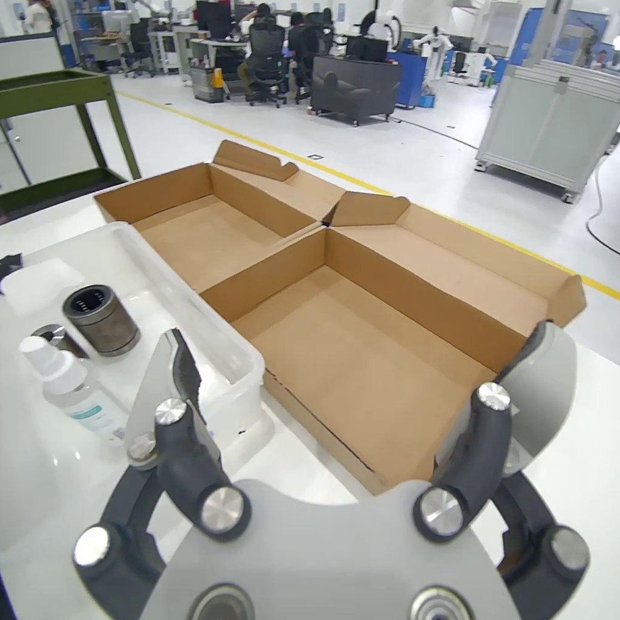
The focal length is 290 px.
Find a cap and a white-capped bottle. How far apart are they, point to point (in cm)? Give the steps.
Cap: at (55, 368), depth ≈ 19.9 cm
White-capped bottle: at (71, 388), depth ≈ 20.9 cm
Offset across the image ≈ 1.7 cm
Depth offset = 20.9 - 19.9 = 1.0 cm
Distance = √(offset across the image² + depth offset²) = √(1.7² + 1.0²) = 2.0 cm
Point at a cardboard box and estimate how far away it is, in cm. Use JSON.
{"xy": [375, 321], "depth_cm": 40.4}
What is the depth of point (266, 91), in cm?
405.9
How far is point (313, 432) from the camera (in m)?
0.286
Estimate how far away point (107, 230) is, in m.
0.349
